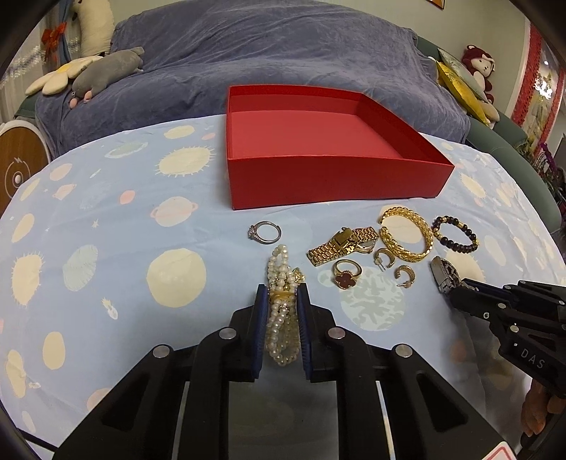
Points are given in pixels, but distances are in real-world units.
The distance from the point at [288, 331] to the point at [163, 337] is 7.6 cm.
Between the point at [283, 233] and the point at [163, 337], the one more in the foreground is the point at [163, 337].
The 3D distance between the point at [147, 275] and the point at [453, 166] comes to 31.0 cm.
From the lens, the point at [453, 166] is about 18.2 cm away.
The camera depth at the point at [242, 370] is 6.0 cm.
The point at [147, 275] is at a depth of 13.3 cm.
